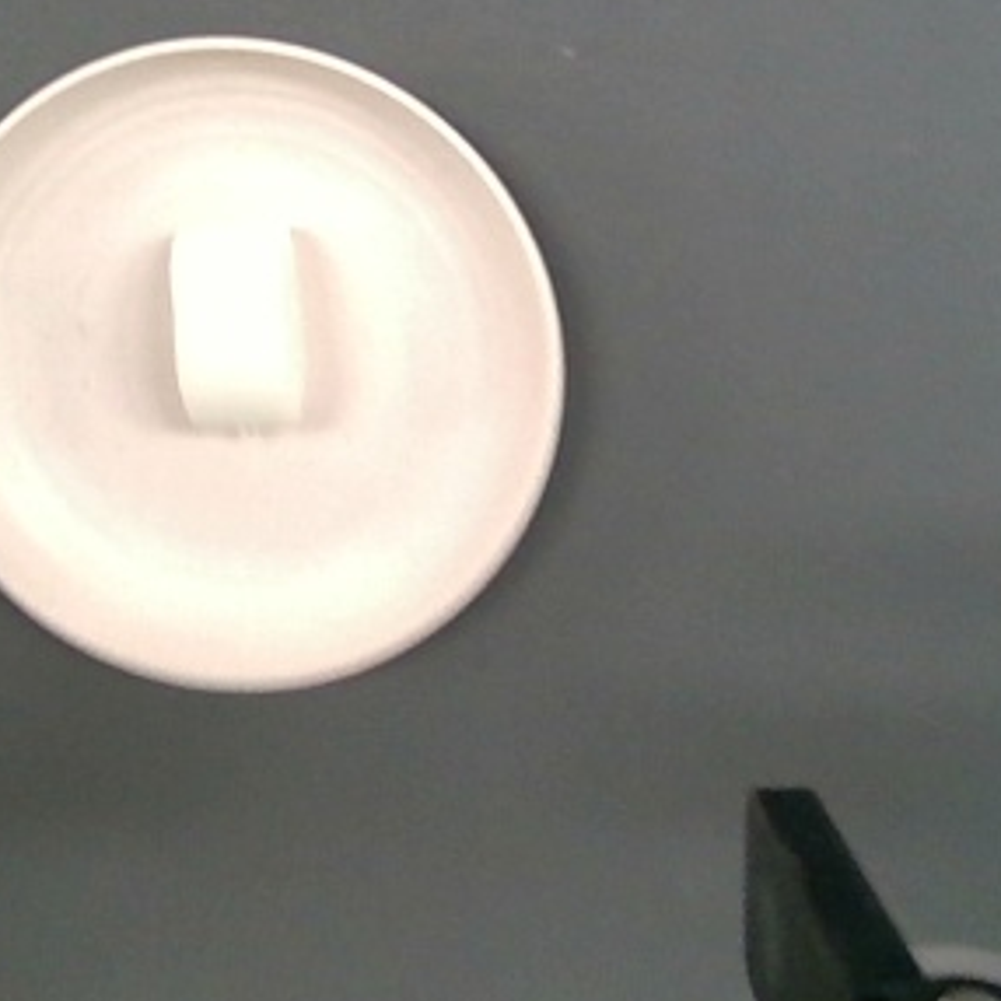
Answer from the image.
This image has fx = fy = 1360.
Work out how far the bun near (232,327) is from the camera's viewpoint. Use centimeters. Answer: In camera coordinates, the bun near (232,327) has a depth of 38.6 cm.
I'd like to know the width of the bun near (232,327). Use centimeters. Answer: The width across the bun near (232,327) works out to 3.8 cm.
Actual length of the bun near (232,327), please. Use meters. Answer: From one end to the other, the bun near (232,327) is roughly 0.062 m.
